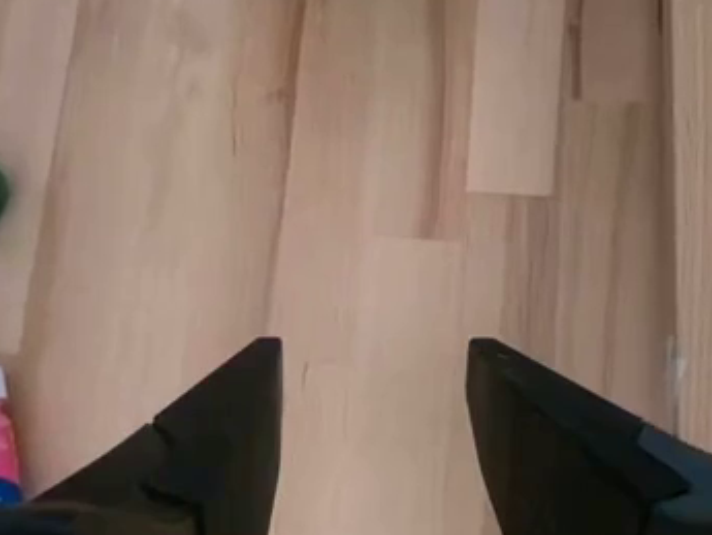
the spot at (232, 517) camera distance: 7.2 centimeters
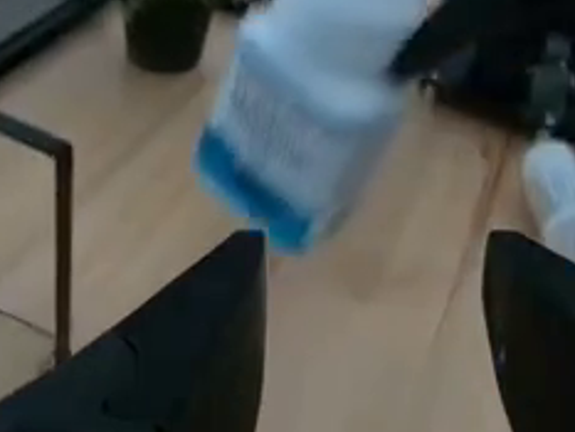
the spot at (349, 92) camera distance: 20.9 centimeters
